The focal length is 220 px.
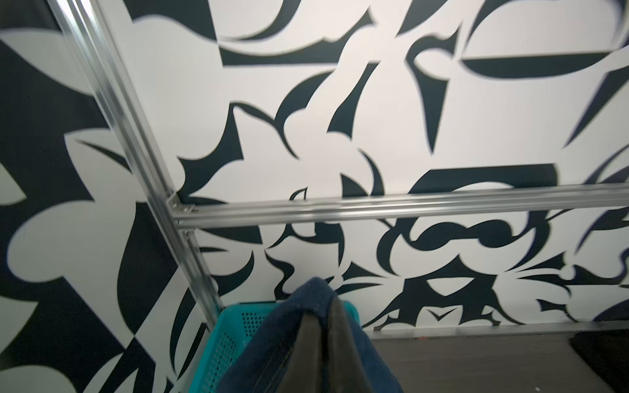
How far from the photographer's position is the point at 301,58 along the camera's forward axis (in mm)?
313

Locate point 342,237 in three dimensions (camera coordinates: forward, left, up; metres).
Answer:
(0.483, -0.045, -0.102)

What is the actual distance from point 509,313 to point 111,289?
899 millimetres

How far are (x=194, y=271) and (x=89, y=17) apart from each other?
427mm

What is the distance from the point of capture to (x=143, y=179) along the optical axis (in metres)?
0.369

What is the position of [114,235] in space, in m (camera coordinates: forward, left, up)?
(0.322, 0.304, -0.065)

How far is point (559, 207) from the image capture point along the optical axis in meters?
0.413

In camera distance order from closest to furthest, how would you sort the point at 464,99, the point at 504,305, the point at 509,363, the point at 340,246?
the point at 464,99, the point at 340,246, the point at 509,363, the point at 504,305

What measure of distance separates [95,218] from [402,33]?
1.562 ft

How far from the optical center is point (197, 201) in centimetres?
42.5

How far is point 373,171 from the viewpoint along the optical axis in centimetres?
40.4

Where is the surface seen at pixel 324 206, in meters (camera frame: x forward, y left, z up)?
(0.416, -0.005, -0.031)

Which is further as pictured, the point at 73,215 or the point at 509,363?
the point at 509,363

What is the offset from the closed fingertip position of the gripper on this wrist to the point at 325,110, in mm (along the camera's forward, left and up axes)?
(255, -5, 166)

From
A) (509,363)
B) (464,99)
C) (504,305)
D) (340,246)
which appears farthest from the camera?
(504,305)

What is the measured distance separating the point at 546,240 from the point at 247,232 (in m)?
0.671

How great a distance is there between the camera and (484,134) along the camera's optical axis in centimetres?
37.3

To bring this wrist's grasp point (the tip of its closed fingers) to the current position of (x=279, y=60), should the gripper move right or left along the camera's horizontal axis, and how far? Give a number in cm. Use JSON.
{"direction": "left", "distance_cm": 6.1}

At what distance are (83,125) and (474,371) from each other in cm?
87.1

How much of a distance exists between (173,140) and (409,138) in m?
0.397

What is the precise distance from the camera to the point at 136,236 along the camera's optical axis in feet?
1.179

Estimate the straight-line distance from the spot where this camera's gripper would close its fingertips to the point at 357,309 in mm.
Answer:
577

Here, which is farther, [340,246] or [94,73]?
[340,246]

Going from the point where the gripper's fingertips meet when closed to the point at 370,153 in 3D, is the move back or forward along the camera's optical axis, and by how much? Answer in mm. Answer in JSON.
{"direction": "forward", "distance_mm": 292}

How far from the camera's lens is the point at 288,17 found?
290mm

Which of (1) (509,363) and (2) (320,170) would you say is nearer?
(2) (320,170)

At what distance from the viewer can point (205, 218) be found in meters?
0.414
